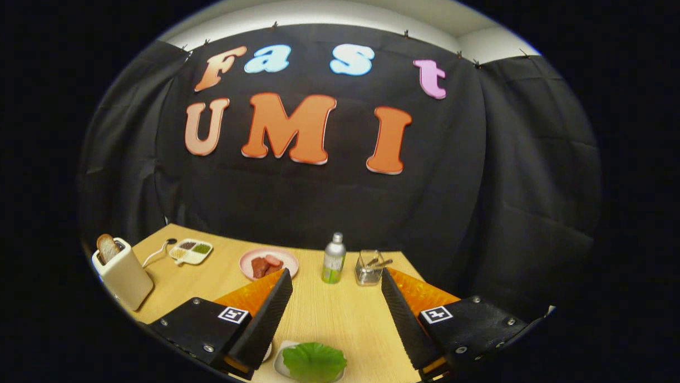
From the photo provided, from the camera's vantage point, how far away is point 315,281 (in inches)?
19.06

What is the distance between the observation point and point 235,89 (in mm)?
616

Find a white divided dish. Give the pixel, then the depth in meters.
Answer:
(191, 251), 0.450 meters

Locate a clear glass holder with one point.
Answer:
[367, 271]

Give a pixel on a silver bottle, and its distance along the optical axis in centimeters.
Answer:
(334, 259), 46.6 centimeters

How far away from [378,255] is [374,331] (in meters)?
0.306

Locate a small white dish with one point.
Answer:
[279, 364]

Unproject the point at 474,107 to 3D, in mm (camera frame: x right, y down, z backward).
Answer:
(721, -525, -678)

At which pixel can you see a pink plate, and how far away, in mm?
(247, 258), 531 mm

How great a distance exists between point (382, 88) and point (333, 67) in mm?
243

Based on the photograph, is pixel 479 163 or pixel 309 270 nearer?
pixel 309 270

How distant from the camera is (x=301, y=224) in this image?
762 millimetres

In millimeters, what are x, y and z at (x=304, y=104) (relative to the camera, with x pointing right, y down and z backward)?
(-144, -402, -652)

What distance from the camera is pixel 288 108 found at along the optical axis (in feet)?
2.150

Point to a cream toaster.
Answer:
[124,272]

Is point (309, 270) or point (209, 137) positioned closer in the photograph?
point (309, 270)

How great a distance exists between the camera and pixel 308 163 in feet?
2.321

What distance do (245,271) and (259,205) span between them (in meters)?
0.364

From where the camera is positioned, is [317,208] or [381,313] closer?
[381,313]

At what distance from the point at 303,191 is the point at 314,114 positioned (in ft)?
1.191

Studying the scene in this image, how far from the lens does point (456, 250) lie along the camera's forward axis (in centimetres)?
81.0

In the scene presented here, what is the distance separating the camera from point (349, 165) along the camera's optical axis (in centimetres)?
71.4

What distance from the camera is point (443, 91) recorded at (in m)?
0.669
